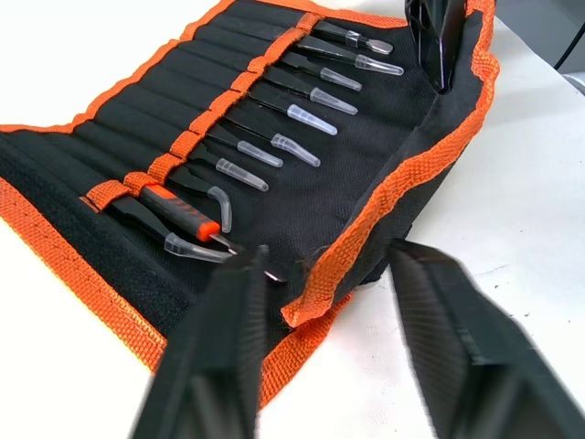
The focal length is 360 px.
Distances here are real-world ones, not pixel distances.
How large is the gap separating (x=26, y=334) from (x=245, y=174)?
0.10 m

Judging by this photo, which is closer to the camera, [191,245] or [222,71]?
[191,245]

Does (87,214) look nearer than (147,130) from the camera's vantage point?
Yes

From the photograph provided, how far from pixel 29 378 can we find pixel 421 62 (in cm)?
20.4

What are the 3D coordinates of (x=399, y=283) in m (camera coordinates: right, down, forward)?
(0.026, 0.016, 0.088)

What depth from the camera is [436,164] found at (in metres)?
0.11

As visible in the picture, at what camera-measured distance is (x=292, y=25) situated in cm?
21.0

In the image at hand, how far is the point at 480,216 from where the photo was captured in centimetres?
14.6

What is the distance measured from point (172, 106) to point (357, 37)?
108 millimetres

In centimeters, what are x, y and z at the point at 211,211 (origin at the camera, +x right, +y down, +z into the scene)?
(-3.3, -0.2, 14.8)

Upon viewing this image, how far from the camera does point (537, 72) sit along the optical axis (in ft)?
0.62

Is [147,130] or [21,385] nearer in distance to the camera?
[21,385]

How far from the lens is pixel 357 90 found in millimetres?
181

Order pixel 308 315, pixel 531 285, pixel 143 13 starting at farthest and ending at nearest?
pixel 143 13, pixel 531 285, pixel 308 315

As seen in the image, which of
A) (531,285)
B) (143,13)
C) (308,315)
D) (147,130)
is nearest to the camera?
(308,315)

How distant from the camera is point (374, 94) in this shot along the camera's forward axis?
179 millimetres

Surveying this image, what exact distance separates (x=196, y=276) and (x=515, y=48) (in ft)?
0.69

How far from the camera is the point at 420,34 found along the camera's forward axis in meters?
0.16

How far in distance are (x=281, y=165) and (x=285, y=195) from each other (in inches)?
0.62

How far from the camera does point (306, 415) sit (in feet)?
0.36

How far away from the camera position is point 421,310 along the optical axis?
0.07m

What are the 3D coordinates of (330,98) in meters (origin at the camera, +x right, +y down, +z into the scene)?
(0.018, -0.058, 0.176)
